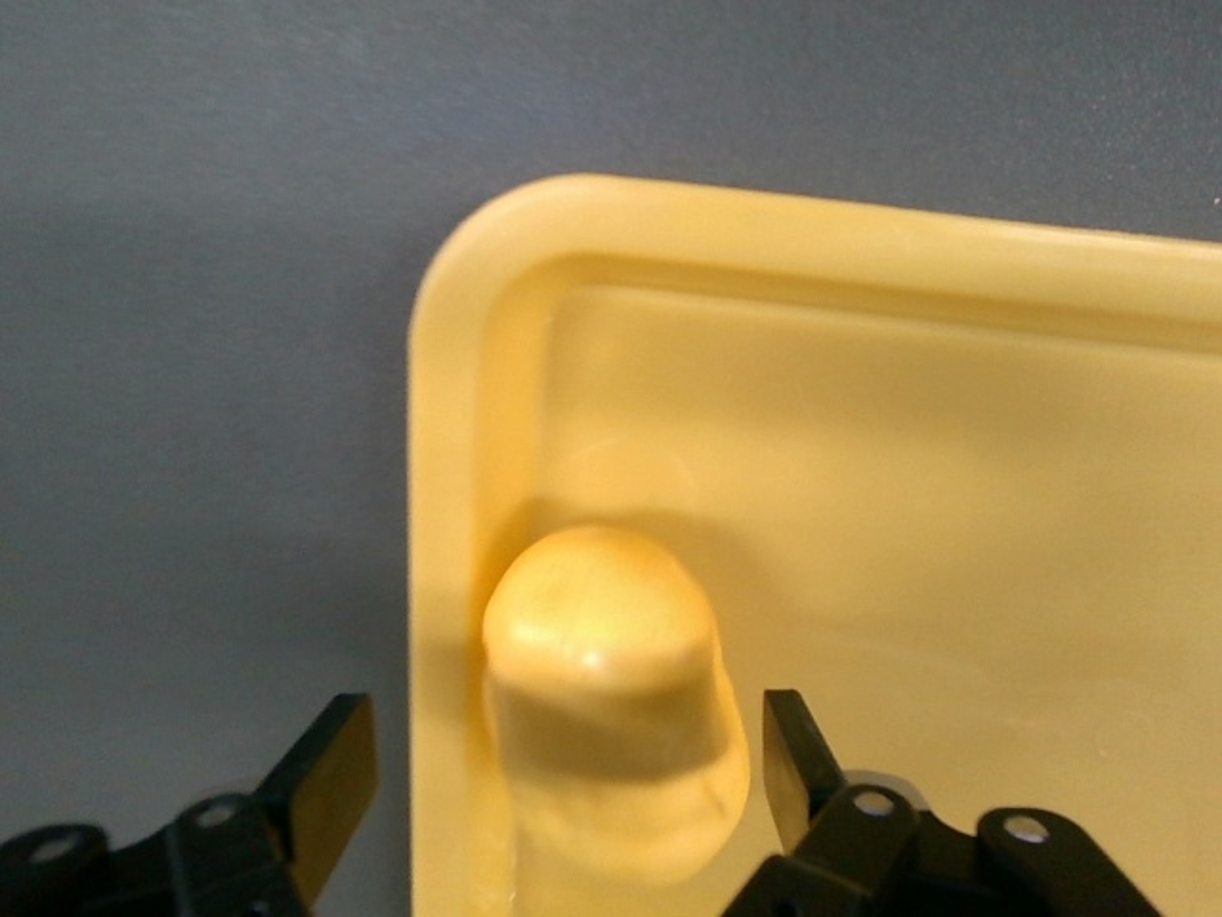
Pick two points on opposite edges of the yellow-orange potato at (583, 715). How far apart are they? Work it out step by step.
Actual size ≈ 5.6 cm
Edge pixels: (493, 739), (730, 678)
Size in the image = sqrt((730 - 493)^2 + (739 - 678)^2) = 245 px
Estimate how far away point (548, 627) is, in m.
0.156
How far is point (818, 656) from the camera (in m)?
0.192
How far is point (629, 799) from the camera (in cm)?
16.1
